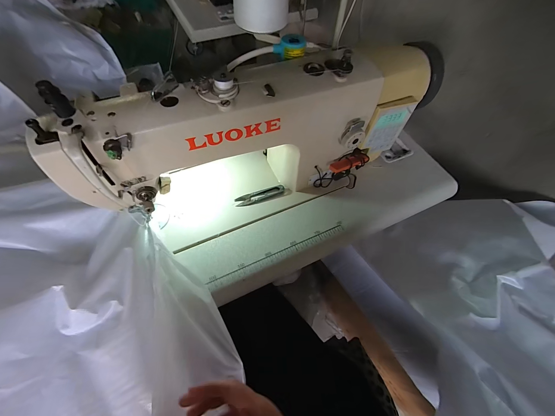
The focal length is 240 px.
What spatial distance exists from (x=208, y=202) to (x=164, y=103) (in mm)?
246

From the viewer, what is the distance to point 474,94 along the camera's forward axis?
66.2 centimetres

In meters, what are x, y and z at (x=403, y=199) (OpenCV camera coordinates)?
(0.269, -0.018, 0.507)

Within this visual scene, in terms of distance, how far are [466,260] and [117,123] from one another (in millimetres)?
674

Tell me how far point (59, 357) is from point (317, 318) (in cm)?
97.6

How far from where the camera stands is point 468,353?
40.6 centimetres

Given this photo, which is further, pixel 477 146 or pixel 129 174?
pixel 477 146

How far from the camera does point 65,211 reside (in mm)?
384

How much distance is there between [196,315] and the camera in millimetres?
365

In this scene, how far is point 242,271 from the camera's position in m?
0.404

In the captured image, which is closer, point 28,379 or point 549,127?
point 28,379

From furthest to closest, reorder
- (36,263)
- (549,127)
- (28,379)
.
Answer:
(549,127) > (36,263) > (28,379)

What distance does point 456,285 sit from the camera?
50.1 cm

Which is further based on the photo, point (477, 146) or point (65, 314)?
point (477, 146)

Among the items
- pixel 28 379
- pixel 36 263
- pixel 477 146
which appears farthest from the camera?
pixel 477 146

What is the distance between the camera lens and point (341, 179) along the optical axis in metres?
0.532

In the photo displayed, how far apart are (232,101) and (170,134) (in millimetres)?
86

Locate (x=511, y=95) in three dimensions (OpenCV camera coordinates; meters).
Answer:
(0.583, -0.280, 0.588)

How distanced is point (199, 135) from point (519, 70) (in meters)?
0.770

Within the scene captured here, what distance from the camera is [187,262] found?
397 millimetres

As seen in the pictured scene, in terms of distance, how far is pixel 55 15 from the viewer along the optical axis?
3.406 ft

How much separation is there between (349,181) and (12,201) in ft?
1.942

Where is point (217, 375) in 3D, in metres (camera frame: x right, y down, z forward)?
(-0.090, 0.251, 0.355)
